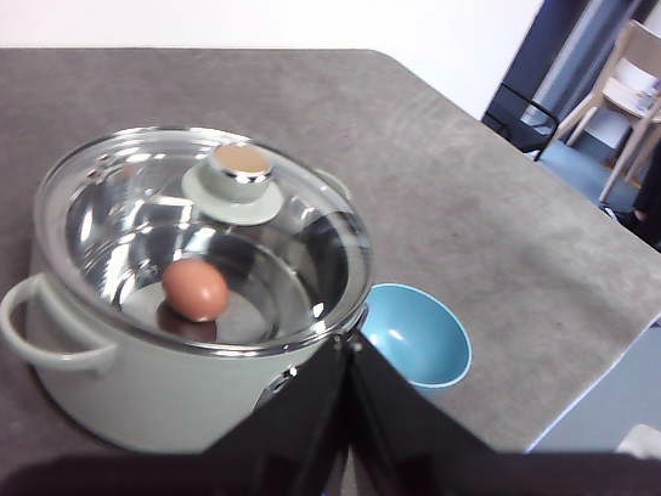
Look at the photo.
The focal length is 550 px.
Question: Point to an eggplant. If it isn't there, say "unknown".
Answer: unknown

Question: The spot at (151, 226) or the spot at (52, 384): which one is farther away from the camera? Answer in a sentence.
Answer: My answer is the spot at (151, 226).

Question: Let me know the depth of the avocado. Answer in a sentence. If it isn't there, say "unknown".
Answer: unknown

